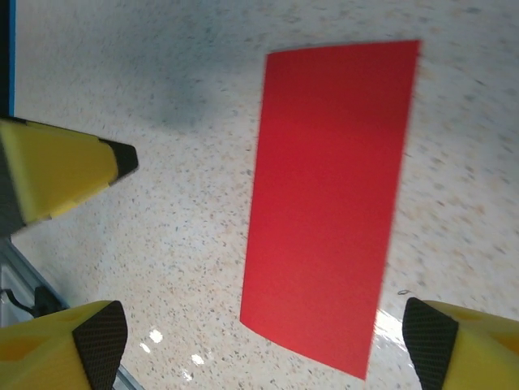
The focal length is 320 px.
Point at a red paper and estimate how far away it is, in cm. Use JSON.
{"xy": [336, 110], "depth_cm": 18.7}
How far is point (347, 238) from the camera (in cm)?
18.7
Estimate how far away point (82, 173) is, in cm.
12.0
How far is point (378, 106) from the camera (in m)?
0.17
